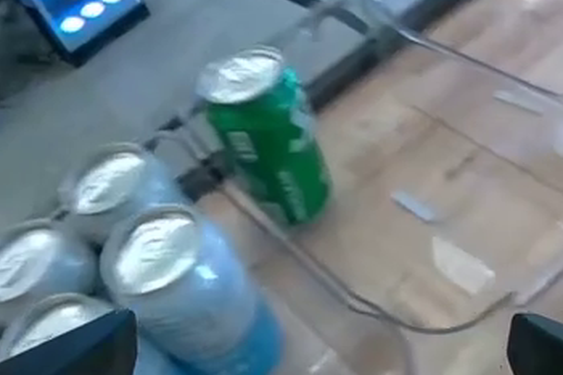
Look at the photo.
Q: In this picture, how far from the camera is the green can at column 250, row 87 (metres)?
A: 0.324 m
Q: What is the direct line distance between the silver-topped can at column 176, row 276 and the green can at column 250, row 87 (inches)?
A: 5.4 in
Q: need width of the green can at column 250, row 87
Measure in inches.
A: 2.5 in
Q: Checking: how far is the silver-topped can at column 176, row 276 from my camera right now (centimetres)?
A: 25.3 cm
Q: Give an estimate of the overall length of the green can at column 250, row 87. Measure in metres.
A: 0.130 m
